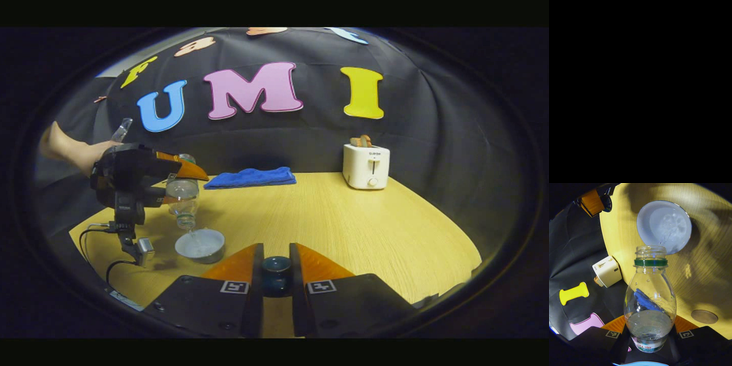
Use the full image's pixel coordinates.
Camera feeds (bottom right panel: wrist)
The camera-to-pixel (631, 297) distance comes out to 7.9 centimeters.
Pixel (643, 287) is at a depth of 7.6 centimeters.
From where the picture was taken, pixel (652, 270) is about 7.8 centimeters away.
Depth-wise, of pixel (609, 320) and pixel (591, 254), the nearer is pixel (609, 320).
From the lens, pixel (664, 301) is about 7.3 centimeters away.
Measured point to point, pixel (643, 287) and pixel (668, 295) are 2.8 centimeters apart.
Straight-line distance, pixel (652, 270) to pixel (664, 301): 3.8 centimeters.
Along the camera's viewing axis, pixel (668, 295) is 7.6 centimeters out.
